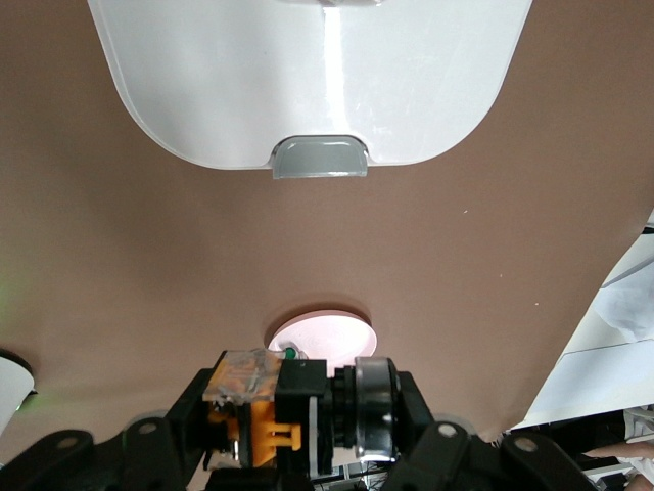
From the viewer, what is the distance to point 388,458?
130 millimetres

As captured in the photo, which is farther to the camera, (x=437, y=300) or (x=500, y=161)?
(x=437, y=300)

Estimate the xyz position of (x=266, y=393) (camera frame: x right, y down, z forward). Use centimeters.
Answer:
(-2.1, 4.6, 12.8)

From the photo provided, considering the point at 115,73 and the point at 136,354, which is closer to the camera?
the point at 115,73

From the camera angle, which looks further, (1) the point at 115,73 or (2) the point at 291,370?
(1) the point at 115,73

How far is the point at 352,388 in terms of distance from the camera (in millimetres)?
134

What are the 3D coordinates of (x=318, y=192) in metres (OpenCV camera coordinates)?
(-0.014, -0.067, 0.468)

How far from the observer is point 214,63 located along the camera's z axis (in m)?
0.216

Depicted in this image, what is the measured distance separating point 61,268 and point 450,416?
35.00 inches

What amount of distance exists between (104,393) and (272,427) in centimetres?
69.3

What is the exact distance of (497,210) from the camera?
0.531 meters

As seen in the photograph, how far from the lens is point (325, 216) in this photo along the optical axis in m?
0.492

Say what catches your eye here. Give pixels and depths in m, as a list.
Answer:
- switch [320,159]: 0.262 m

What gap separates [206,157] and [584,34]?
38.8cm

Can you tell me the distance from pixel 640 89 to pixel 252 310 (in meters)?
0.556

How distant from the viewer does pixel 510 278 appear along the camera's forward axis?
63.8cm

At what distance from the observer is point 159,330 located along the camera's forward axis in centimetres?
58.9

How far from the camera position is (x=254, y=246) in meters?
0.507
